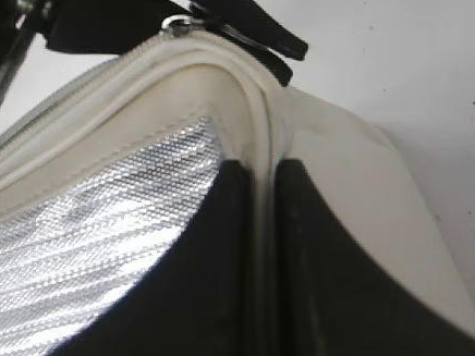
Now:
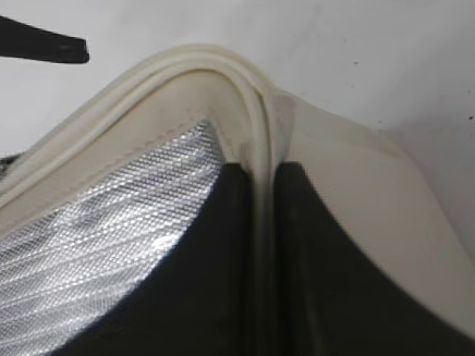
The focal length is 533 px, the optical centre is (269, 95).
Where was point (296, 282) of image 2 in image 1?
on the gripper
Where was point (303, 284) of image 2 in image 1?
on the gripper
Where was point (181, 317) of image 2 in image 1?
on the gripper
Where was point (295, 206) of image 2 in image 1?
on the gripper
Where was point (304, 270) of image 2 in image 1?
on the gripper
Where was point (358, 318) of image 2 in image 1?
on the gripper
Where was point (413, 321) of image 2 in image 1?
on the gripper
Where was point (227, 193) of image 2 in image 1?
on the gripper
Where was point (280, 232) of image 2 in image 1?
on the gripper
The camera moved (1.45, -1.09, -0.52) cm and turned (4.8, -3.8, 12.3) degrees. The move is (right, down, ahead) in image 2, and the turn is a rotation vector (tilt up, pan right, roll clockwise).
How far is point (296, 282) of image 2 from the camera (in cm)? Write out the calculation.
Same point in image 1: it moves with the camera, so can't triangulate
Estimated depth ≈ 7.5 cm
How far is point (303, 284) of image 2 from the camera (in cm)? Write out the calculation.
Same point in image 1: it moves with the camera, so can't triangulate
Estimated depth ≈ 7.4 cm
